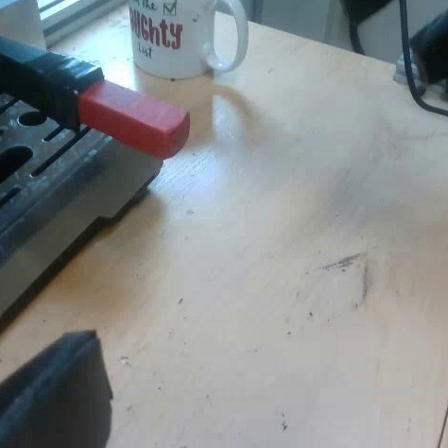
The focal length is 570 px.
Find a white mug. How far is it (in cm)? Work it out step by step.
Position in the image: (172, 25)
Edges: (132, 36), (248, 36)
Span in pixels = 248 − 132 = 116 px
Physical span ≈ 11.2 cm
Depth = focal length × physical span / span in pixels = 570 × 11.2 / 116 = 55.0 cm
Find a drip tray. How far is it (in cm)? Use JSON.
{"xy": [38, 180], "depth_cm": 35.6}
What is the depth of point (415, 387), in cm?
34.5
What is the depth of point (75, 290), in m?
0.370
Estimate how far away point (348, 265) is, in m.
0.411
